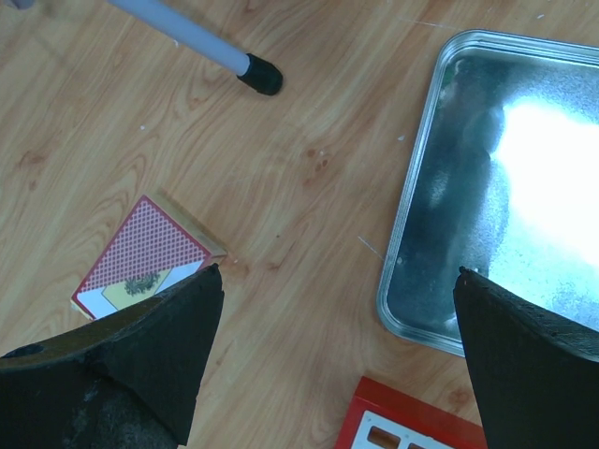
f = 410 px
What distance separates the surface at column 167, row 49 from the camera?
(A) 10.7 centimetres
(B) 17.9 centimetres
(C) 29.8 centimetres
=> (C)
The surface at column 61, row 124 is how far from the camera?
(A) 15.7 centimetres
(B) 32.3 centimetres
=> (B)
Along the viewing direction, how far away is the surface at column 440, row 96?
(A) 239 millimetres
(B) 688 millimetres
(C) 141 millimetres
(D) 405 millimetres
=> (A)
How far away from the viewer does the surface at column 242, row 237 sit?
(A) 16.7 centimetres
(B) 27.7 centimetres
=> (B)
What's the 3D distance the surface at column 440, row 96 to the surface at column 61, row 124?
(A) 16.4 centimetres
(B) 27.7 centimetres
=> (B)
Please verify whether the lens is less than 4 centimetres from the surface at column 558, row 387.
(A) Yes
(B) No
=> (B)
